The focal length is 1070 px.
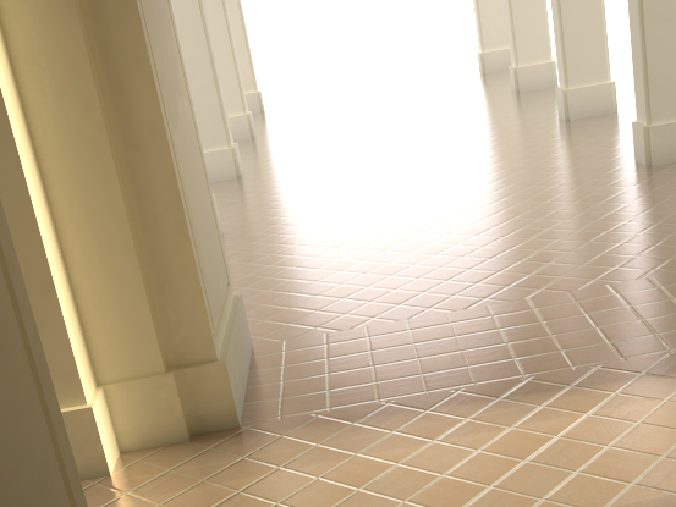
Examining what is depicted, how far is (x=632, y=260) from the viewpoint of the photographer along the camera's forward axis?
325 inches

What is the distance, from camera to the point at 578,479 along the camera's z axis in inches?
198

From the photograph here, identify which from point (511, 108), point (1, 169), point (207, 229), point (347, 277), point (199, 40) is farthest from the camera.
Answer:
point (511, 108)

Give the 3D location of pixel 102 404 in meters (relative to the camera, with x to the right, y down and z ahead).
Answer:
(-1.35, 0.87, 6.14)

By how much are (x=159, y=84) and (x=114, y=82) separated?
0.27 metres

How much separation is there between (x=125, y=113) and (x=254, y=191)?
7.97 meters

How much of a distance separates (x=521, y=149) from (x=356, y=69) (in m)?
15.7

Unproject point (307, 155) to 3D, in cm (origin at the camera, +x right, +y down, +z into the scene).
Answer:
(-45, -143, 1604)

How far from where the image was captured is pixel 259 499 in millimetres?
5415

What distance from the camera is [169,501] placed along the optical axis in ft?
18.3

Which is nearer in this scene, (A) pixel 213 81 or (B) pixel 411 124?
(A) pixel 213 81

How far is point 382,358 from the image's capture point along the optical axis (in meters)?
7.12

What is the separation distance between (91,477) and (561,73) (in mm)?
10848

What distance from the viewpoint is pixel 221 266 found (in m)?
7.32

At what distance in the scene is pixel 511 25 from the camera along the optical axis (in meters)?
18.6

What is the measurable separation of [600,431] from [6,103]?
3.49 meters

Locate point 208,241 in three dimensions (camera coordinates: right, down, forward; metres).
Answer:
(-0.82, -0.07, 6.89)

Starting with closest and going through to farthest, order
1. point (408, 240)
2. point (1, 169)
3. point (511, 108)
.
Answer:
point (1, 169)
point (408, 240)
point (511, 108)

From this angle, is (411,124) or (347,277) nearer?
(347,277)

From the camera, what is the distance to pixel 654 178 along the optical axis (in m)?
10.8

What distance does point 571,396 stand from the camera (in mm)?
5982

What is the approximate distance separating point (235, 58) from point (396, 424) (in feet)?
44.2

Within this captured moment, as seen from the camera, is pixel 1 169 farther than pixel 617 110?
No
